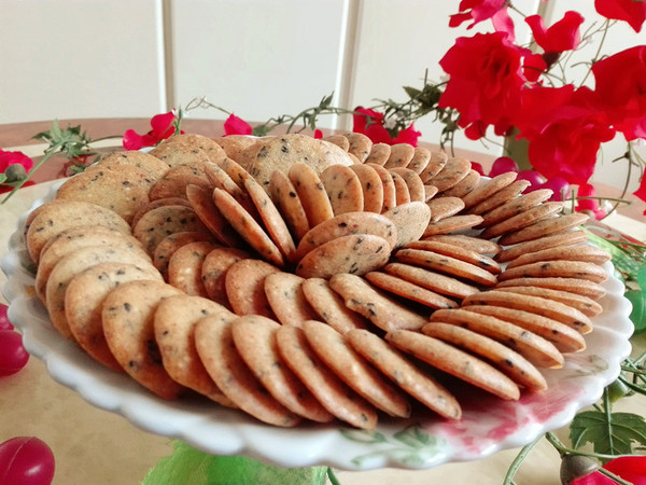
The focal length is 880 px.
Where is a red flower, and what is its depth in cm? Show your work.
Pixel: (483, 82)
Edges: (480, 136), (485, 33)
Size in the image = √((485 − 480)² + (136 − 33)²) = 103 px
True size ≈ 6.4 cm
Distance from the camera = focal length × true size ÷ size in the image = 880 × 6.4 ÷ 103 = 54.7 cm
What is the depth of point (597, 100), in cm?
52.2
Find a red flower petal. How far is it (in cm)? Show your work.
Pixel: (557, 32)
Edges: (532, 32), (579, 32)
Size in the image = 579 − 532 = 47 px
True size ≈ 3.0 cm
Distance from the camera = focal length × true size ÷ size in the image = 880 × 3.0 ÷ 47 = 56.2 cm
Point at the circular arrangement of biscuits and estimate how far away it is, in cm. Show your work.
Pixel: (312, 276)
Edges: (28, 250), (601, 293)
Size in the image = √((601 − 28)² + (293 − 250)²) = 575 px
True size ≈ 27.2 cm
Distance from the camera = focal length × true size ÷ size in the image = 880 × 27.2 ÷ 575 = 41.6 cm
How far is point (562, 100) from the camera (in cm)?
53.4
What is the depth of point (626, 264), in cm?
61.4
